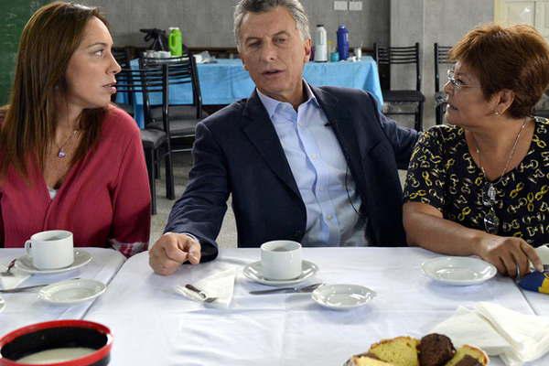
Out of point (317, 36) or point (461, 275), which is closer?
point (461, 275)

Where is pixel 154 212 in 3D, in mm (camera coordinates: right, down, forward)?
(-783, 193, 4570)

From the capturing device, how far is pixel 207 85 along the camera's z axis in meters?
5.61

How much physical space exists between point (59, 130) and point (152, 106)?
3.58m

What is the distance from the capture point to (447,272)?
1428 millimetres

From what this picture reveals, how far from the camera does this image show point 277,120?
2.08 m

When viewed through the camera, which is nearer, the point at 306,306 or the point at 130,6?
the point at 306,306

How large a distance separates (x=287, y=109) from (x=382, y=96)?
14.6 ft

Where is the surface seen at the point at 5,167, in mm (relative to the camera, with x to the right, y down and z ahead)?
(-721, -41, 1887)

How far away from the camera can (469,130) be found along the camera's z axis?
1.81 m

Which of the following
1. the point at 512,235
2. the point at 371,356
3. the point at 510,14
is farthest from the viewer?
the point at 510,14

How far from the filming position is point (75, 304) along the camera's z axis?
131 centimetres

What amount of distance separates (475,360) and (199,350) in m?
0.45

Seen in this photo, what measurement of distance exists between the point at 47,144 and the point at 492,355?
134 cm

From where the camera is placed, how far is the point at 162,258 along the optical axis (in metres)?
1.47

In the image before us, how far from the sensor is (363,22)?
709 centimetres

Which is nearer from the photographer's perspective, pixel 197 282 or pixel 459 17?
pixel 197 282

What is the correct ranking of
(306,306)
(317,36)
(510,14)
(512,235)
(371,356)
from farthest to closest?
(510,14)
(317,36)
(512,235)
(306,306)
(371,356)

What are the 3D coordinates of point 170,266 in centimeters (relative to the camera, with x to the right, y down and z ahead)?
(-22, 17, 146)

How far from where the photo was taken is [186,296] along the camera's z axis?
1353 mm

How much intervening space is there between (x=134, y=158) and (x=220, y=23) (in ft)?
18.0

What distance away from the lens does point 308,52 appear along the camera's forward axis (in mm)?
2133

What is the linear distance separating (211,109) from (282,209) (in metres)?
5.08
